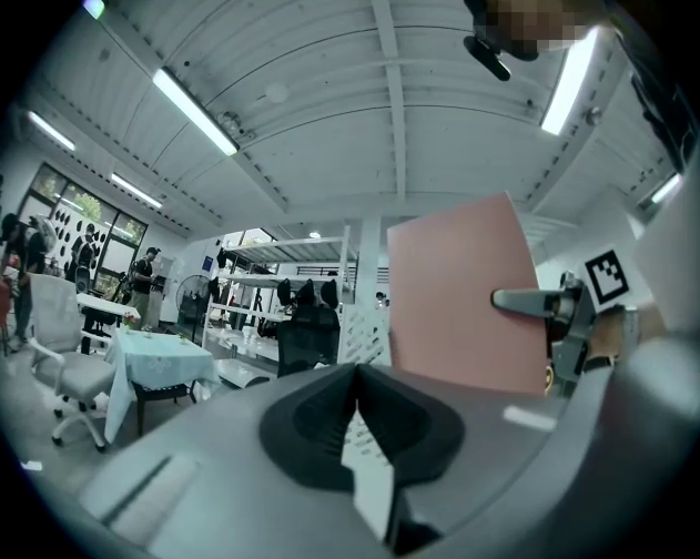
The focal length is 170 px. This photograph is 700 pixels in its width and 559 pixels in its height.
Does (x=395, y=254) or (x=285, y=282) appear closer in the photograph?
(x=395, y=254)

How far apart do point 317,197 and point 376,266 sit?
1498mm

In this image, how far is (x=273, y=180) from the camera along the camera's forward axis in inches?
84.42

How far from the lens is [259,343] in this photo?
1.78 m

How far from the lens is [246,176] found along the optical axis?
1.83 meters

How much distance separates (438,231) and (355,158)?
203.3 centimetres

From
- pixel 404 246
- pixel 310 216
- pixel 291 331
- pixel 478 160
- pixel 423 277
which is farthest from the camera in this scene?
pixel 310 216

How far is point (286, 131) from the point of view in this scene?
141.5 cm

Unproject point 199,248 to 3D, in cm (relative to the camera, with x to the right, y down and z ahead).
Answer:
(-410.9, -84.3, 363.7)

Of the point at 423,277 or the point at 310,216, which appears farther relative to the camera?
the point at 310,216

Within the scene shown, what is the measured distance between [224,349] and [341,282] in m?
2.65

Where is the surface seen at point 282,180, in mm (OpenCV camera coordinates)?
(-989, -1452, 2147)

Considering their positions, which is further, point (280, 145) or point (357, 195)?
point (357, 195)

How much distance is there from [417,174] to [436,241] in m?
2.15

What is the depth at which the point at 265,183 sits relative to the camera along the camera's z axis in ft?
6.94

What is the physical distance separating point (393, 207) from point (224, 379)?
326.7 centimetres

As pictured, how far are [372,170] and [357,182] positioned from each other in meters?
0.29

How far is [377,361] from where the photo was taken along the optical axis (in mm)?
272

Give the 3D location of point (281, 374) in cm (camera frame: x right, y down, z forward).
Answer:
(-46.9, 64.4, 100.1)

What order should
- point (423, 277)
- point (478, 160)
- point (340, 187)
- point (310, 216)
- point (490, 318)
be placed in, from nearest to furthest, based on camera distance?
point (490, 318)
point (423, 277)
point (478, 160)
point (340, 187)
point (310, 216)

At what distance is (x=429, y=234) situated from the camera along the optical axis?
0.26 metres

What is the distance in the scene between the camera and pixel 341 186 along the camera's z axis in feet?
7.33

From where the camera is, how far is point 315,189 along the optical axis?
7.598ft
